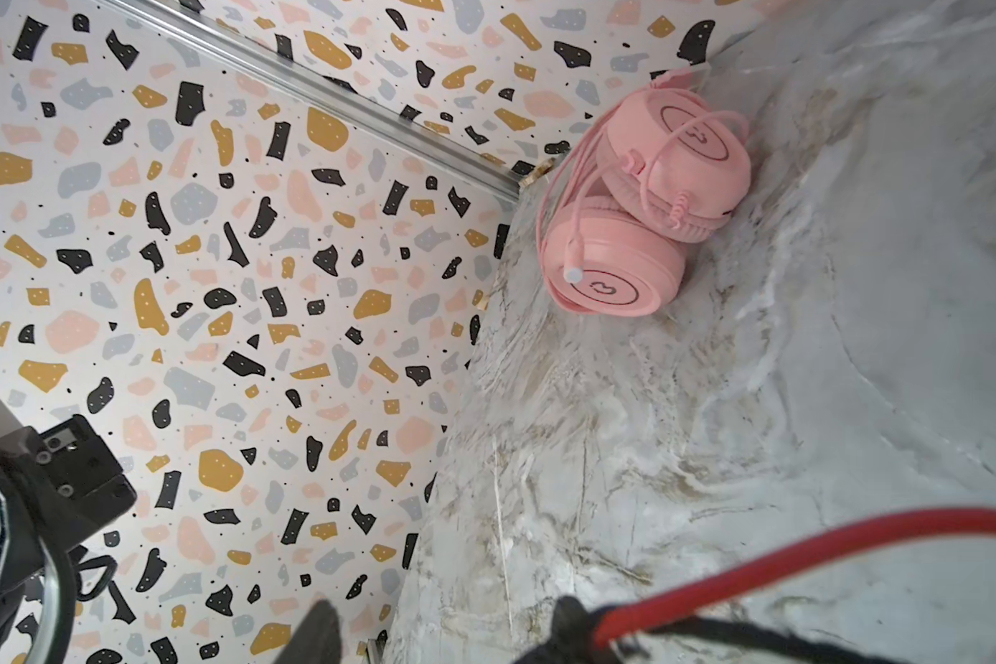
To be in line with the pink headphones, the fingertips should slide one hundred thirty-five millimetres right.
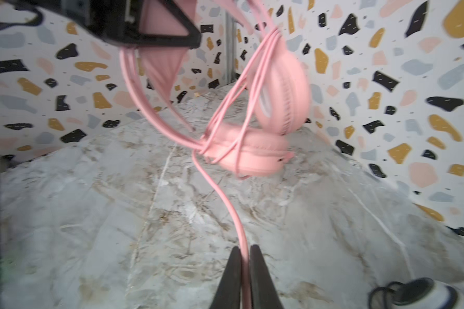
To be in line with the pink headset, the fingertips should slide seven millimetres right.
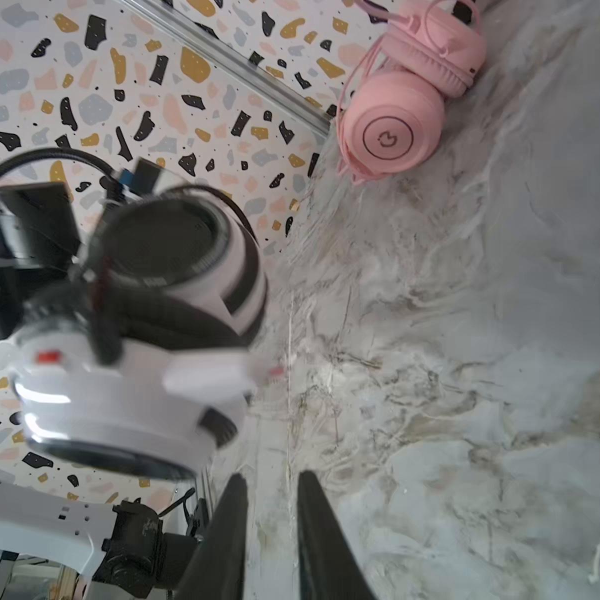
To be in line with the pink headphones, the fingertips should slide one hundred twenty-two millimetres right.
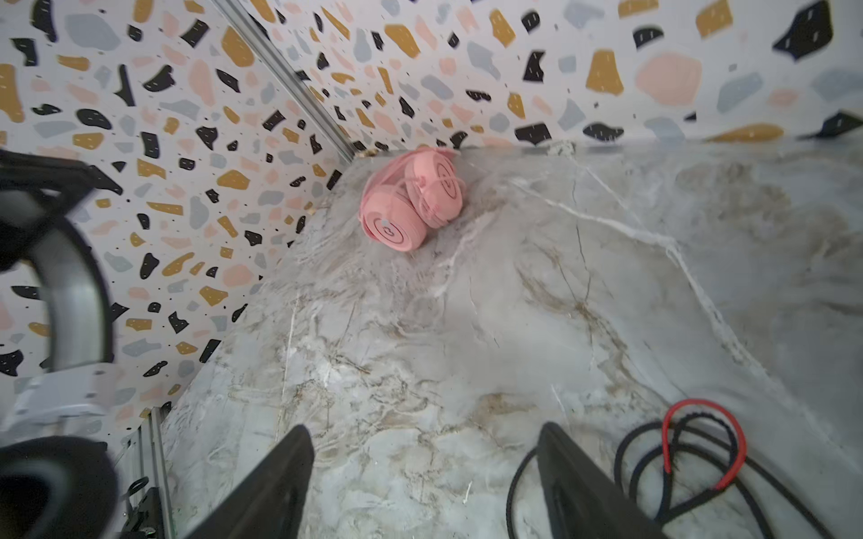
To be in line with the pink headphones, the fingertips should slide thirteen millimetres left.
